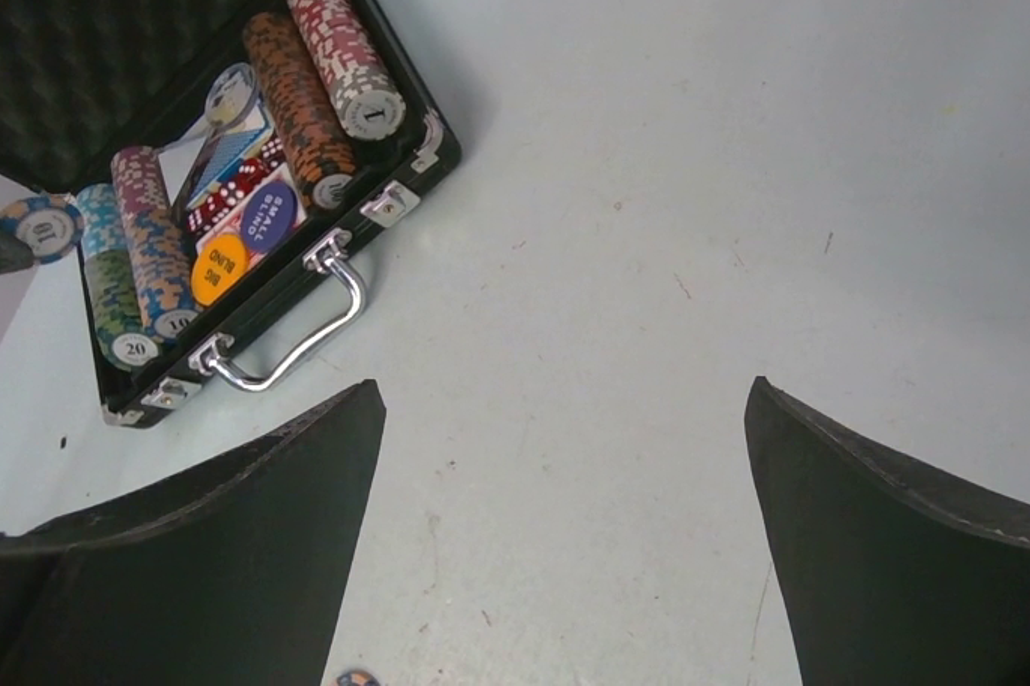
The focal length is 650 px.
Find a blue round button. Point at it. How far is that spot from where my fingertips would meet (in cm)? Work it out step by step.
Where the fingertips would meet: at (560, 399), depth ≈ 14.9 cm
Blue round button: at (268, 218), depth ≈ 40.8 cm
Forward = object depth − fingertip depth = 40.8 − 14.9 = 25.9 cm
Right of the fingertips ≈ -18.7 cm
Down from the fingertips ≈ -8.4 cm
Distance = √(forward² + right² + down²) = √(25.9² + (-18.7)² + (-8.4)²) = 33.0 cm
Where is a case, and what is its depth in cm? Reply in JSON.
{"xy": [68, 83], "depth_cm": 46.0}
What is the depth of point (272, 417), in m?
0.405
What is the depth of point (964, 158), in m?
0.268
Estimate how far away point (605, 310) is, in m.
0.323
